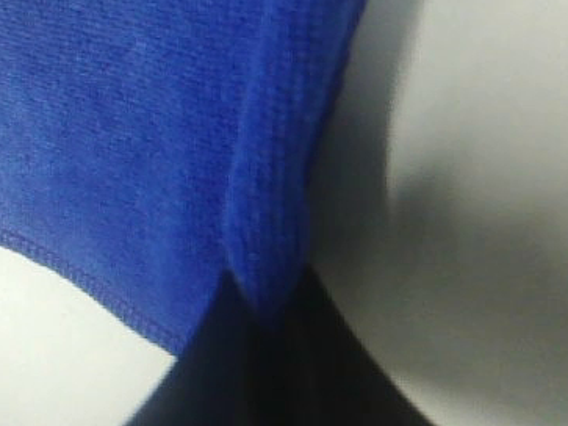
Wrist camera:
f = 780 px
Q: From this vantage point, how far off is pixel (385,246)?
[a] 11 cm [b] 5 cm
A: a
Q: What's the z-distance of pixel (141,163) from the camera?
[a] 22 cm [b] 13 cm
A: b
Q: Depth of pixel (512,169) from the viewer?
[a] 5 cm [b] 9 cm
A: b
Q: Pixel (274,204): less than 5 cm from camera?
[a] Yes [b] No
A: b
